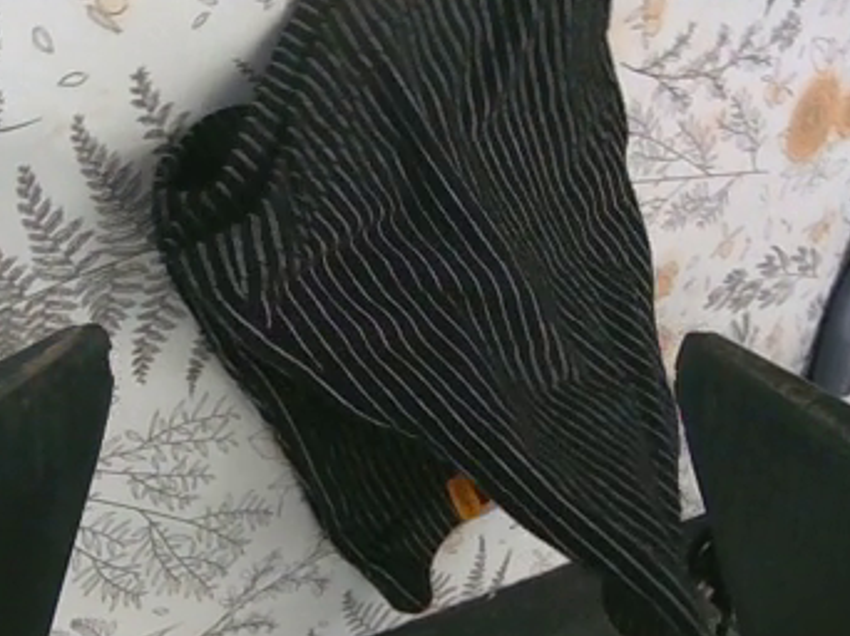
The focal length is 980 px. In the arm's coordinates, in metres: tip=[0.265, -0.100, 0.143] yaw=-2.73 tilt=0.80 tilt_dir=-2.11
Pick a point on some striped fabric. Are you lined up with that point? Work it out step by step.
Striped fabric: at (401, 239)
Spot straight below the gripper: (62, 126)
Offset right in the image ≈ 0.087 m
Offset up in the image ≈ -0.049 m
Image right, in the arm's axes = (cos(yaw), sin(yaw)) = (cos(-2.73), sin(-2.73)) = (-0.916, -0.400)
Image up, in the arm's axes = (-sin(yaw), cos(yaw)) = (0.400, -0.916)
Move = offset right × image right + offset up × image up = 0.087 × (-0.916, -0.400) + (-0.049) × (0.400, -0.916) = (-0.099, 0.010) m
Goal = tip + move = (0.265, -0.100) + (-0.099, 0.010) = (0.166, -0.090) m
Length of the move = √((-0.099)² + 0.010²) = 0.100 m
Lined up (within 0.02 m)? 0.100 ≥ 0.02, so no
